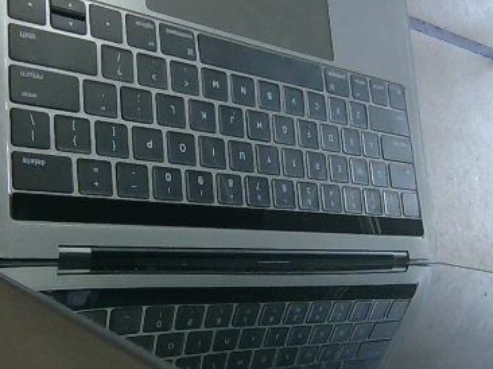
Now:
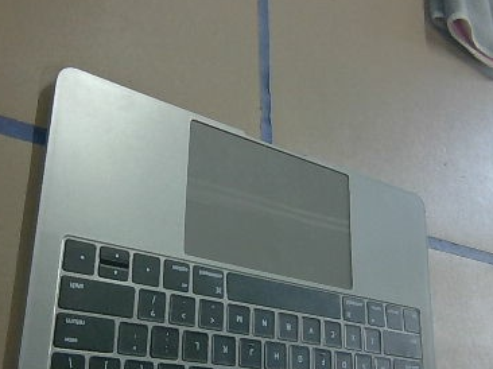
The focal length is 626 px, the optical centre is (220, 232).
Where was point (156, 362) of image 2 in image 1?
[130, 125]
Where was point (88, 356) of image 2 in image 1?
[51, 114]
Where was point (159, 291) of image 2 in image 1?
[124, 48]
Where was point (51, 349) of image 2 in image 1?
[8, 104]
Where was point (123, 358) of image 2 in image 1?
[92, 119]
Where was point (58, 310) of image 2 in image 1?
[10, 61]
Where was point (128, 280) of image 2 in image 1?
[87, 34]
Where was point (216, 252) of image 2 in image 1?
[182, 10]
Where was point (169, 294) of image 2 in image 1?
[135, 52]
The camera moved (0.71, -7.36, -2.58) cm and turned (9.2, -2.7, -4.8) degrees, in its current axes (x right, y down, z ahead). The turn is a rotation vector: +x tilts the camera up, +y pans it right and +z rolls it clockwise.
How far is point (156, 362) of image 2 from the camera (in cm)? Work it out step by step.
Match in image 1: (130, 125)
Lens distortion: small
With the camera's turn undone = (130, 125) rotated by (-9.2, 2.7, 4.8) degrees = (166, 221)
Shift in y = 221 - 362 = -141 px
Pixels from centre = 221 - 232 = -11 px
Depth = (focal length * move down - pixels from centre * move ahead) / shift = (626 * (-7.36) - (-11) * (-2.58)) / (-141) = (-4607.36 - 28.38) / (-141) = -4635.74 / (-141) = 32.9 cm
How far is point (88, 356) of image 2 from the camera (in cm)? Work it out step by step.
Match in image 1: (51, 114)
Lens distortion: small
With the camera's turn undone = (51, 114) rotated by (-9.2, 2.7, 4.8) degrees = (91, 204)
Shift in y = 204 - 356 = -152 px
Pixels from centre = 204 - 232 = -28 px
Depth = (focal length * move down - pixels from centre * move ahead) / shift = (626 * (-7.36) - (-28) * (-2.58)) / (-152) = (-4607.36 - 72.24) / (-152) = -4679.6 / (-152) = 30.8 cm
